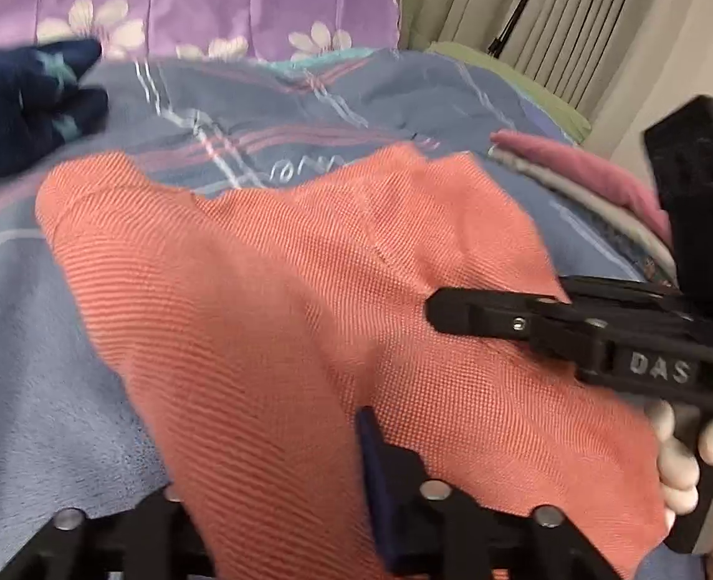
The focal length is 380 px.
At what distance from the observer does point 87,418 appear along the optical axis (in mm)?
104

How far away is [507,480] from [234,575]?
103 millimetres

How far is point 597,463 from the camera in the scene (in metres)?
0.13

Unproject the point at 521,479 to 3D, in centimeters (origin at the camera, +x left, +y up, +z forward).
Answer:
(-6.4, -6.8, 12.1)

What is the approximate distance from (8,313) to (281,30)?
0.93 metres

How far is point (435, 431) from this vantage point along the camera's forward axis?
0.13m

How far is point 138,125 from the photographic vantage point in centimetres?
25.4

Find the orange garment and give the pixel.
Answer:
(315, 303)

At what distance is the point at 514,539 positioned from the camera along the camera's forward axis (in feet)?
0.21

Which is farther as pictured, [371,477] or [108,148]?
[108,148]

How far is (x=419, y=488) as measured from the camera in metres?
0.08

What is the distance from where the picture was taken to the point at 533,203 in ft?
1.11

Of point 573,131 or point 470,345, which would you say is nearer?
point 470,345

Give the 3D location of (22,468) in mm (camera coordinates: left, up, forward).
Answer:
(112, -59, 82)

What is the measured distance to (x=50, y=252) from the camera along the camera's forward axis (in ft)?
0.47

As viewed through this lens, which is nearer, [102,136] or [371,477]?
[371,477]

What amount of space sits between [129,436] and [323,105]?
22.82 inches

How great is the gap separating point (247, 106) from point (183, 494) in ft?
1.65
